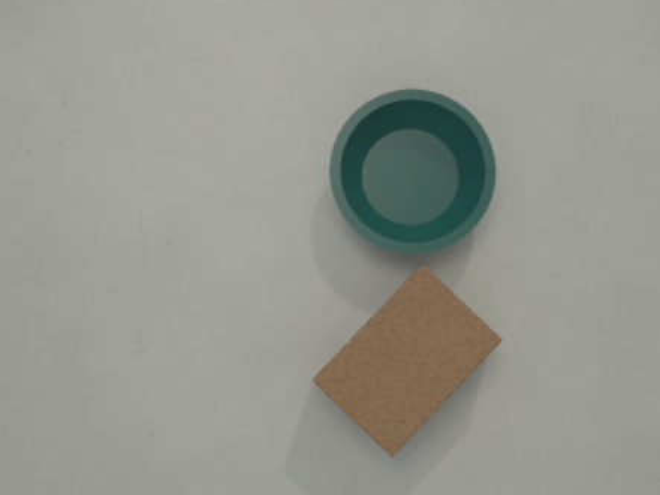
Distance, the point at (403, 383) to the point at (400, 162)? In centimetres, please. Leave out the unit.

9.3

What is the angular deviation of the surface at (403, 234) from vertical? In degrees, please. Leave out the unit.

34

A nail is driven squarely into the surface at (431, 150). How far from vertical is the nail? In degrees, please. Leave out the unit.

0

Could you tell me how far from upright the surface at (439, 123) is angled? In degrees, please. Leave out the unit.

36

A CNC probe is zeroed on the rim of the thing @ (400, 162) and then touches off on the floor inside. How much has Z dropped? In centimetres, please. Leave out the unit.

1.4

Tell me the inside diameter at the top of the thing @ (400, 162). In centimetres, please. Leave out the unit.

5.8

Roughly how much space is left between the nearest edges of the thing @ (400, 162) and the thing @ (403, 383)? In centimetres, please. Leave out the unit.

0.5

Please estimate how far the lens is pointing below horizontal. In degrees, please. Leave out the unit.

84

